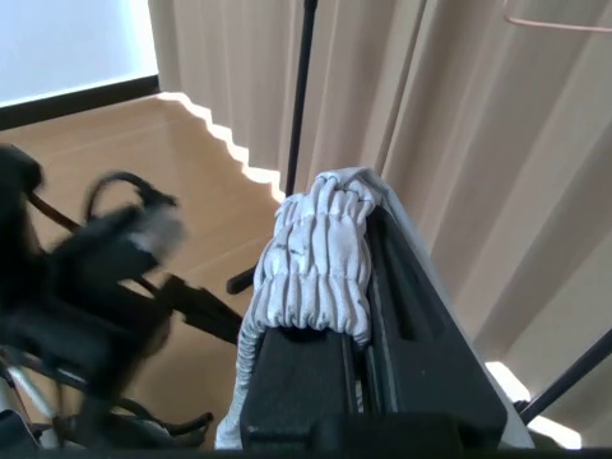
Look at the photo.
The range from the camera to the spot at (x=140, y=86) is 194.5 cm.
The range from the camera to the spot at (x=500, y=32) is 67.3 cm.
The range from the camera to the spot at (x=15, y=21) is 155.6 cm.
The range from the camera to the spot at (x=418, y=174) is 92.3 cm.
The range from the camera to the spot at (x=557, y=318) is 84.9 cm.
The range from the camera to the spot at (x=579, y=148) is 67.0 cm.
